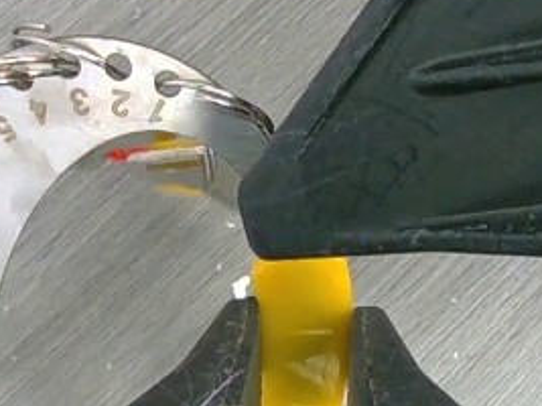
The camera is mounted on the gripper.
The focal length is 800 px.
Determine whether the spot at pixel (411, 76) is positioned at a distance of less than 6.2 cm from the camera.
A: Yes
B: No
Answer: B
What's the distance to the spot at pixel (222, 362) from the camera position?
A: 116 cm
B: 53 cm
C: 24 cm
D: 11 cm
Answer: D
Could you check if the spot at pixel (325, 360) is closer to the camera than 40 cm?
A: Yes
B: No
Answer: A
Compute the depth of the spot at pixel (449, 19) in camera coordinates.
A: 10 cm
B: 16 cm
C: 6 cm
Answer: A
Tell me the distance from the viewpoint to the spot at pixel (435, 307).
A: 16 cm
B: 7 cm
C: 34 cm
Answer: C
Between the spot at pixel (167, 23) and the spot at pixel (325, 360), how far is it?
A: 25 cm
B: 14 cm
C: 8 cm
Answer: A
